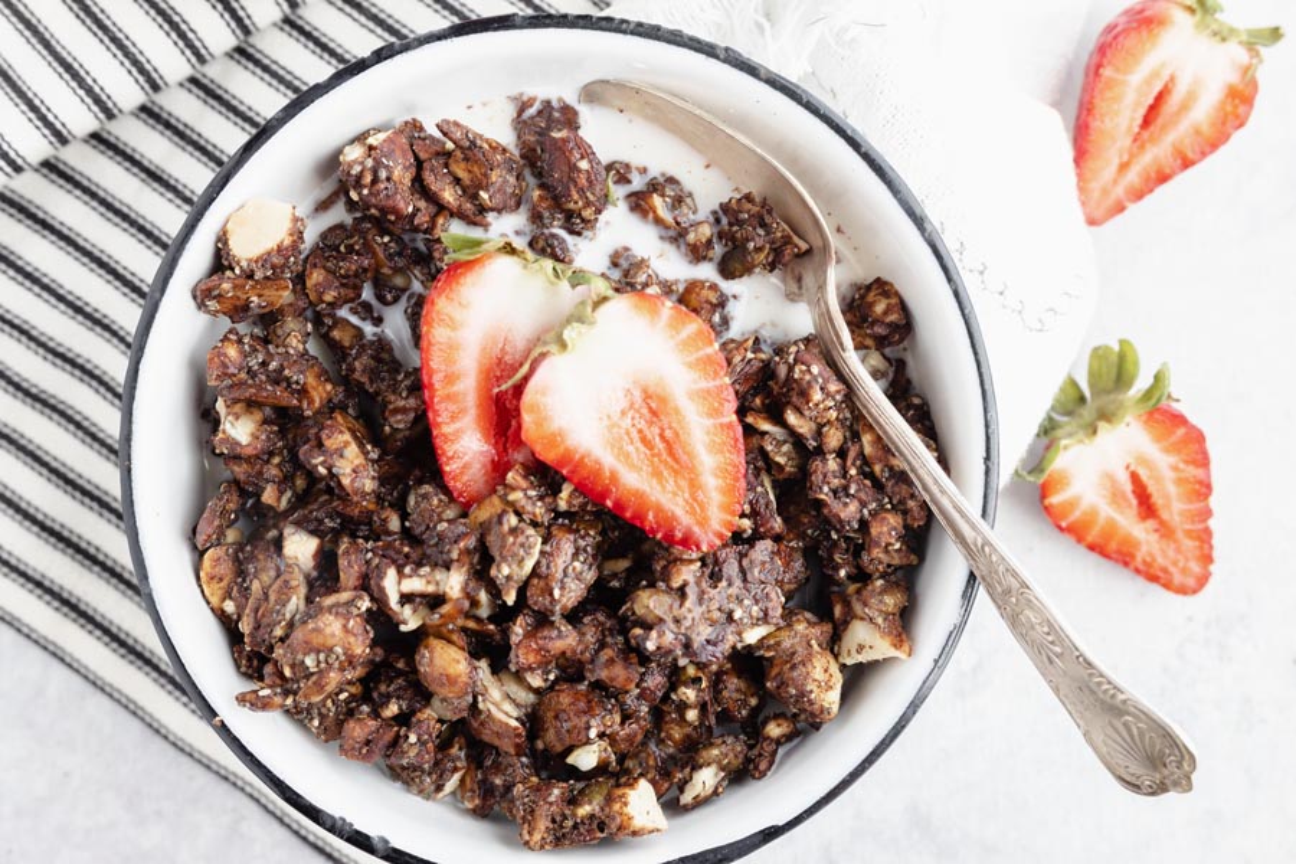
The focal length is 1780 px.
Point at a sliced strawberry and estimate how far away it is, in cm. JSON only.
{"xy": [481, 362], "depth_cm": 31.6}
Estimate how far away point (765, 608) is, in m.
0.31
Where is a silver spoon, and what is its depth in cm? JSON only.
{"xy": [995, 570], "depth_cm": 31.0}
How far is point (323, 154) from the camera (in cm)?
32.6
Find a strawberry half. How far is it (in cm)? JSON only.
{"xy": [642, 421], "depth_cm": 31.3}
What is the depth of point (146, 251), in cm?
37.7
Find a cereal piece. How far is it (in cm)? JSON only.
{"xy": [710, 605], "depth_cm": 31.0}
